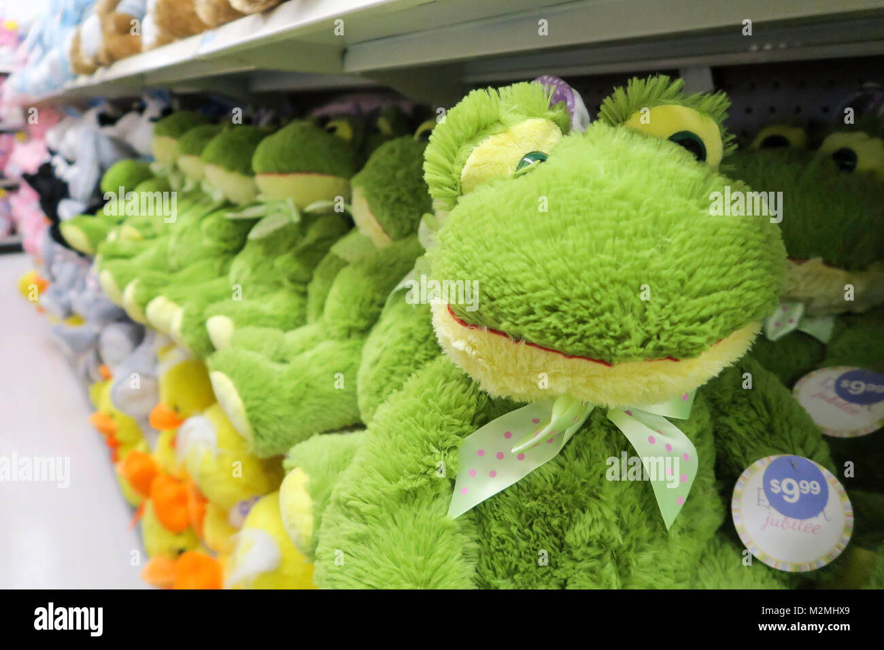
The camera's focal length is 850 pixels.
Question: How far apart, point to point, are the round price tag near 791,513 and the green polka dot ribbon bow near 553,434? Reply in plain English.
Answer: The distance separating the round price tag near 791,513 and the green polka dot ribbon bow near 553,434 is roughly 6.2 inches.

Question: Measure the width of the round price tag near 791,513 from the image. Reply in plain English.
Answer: From the image, the width of the round price tag near 791,513 is estimated at 3.1 inches.

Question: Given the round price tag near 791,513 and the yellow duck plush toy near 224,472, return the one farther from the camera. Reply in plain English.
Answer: Between the round price tag near 791,513 and the yellow duck plush toy near 224,472, the object deeper in the scene is the yellow duck plush toy.

